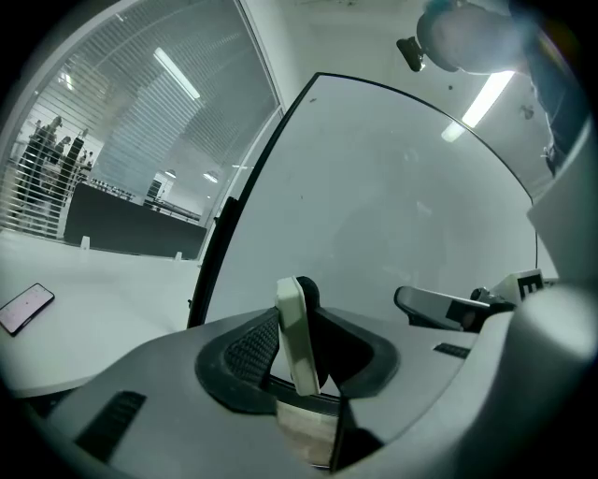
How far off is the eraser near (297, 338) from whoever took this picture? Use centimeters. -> 10.0 centimeters
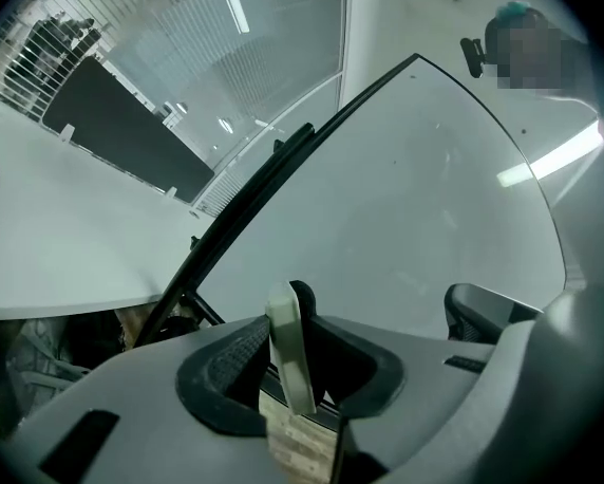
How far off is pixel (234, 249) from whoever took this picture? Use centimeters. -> 19.8 centimeters
